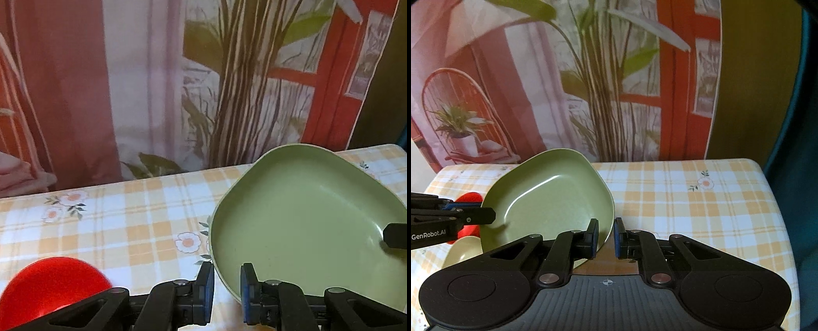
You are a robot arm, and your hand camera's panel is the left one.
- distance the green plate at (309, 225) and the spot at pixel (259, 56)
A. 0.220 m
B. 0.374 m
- A. 0.220 m
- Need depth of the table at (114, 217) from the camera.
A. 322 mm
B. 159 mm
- A. 322 mm
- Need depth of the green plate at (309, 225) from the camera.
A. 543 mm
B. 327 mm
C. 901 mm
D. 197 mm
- D. 197 mm
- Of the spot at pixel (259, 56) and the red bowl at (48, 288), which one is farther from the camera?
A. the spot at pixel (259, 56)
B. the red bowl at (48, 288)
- A. the spot at pixel (259, 56)
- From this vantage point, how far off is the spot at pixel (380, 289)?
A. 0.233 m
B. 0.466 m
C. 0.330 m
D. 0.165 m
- D. 0.165 m
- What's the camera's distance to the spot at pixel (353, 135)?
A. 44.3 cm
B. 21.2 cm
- A. 44.3 cm
